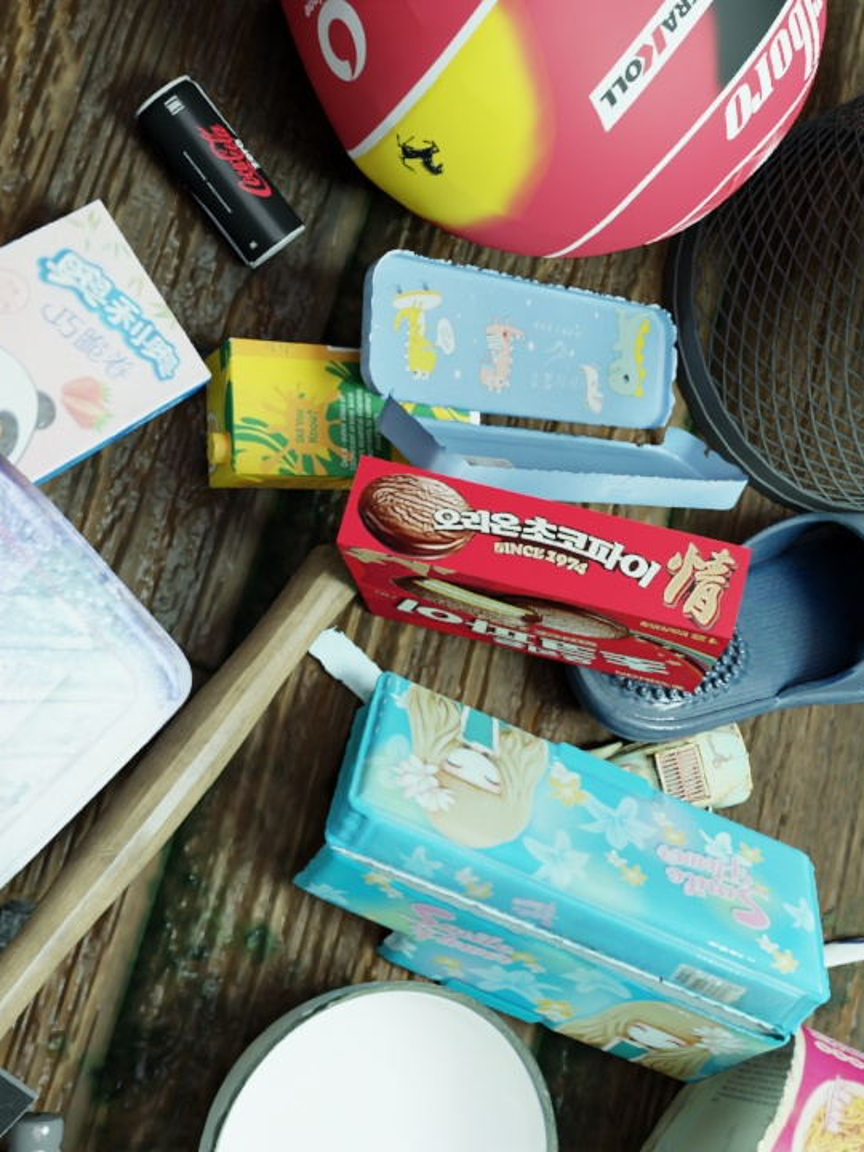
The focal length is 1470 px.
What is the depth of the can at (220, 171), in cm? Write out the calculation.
Edge pixels: (156, 91), (279, 252)
Actual size ≈ 8.9 cm
Size in pixels = √((279 - 156)² + (252 - 91)²) = 203 px
Depth = focal length · actual size / size in pixels = 1470 · 8.9 / 203 = 64.4 cm
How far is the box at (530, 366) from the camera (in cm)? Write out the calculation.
Edge pixels: (369, 388), (739, 470)
Actual size ≈ 17.5 cm
Size in pixels = √((739 - 369)² + (470 - 388)²) = 379 px
Depth = focal length · actual size / size in pixels = 1470 · 17.5 / 379 = 67.9 cm
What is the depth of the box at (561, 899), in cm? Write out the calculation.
Edge pixels: (332, 798), (828, 1000)
Actual size ≈ 24.1 cm
Size in pixels = √((828 - 332)² + (1000 - 798)²) = 536 px
Depth = focal length · actual size / size in pixels = 1470 · 24.1 / 536 = 66.1 cm
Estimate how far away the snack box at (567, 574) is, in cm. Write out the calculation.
Edge pixels: (338, 529), (736, 626)
Actual size ≈ 17.2 cm
Size in pixels = √((736 - 338)² + (626 - 529)²) = 410 px
Depth = focal length · actual size / size in pixels = 1470 · 17.2 / 410 = 61.7 cm
